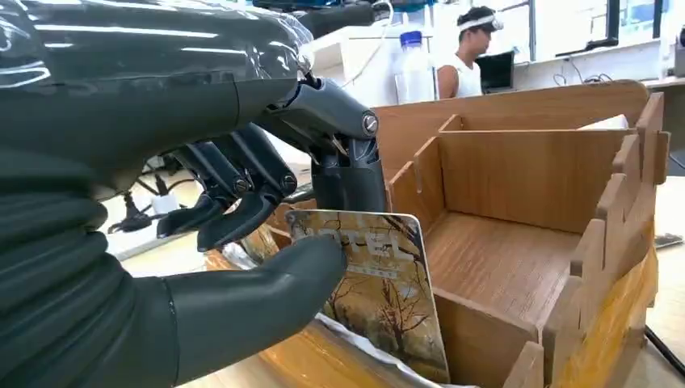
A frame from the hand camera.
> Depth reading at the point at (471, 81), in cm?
about 181.2 cm
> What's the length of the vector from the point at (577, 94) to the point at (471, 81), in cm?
about 181.3 cm
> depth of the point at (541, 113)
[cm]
about 18.3 cm
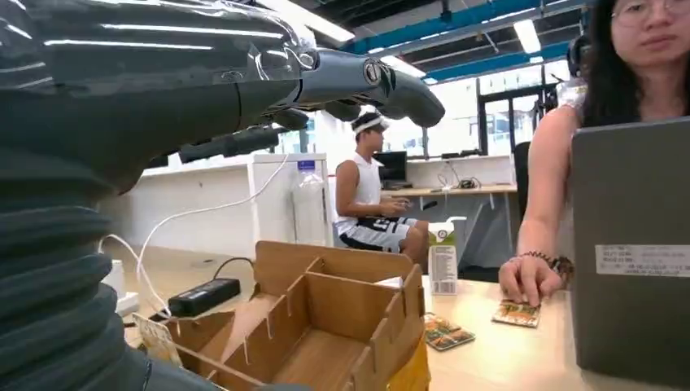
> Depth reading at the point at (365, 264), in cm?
about 30.0 cm
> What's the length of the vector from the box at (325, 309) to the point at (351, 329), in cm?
about 2.8 cm
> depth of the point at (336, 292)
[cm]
about 29.0 cm
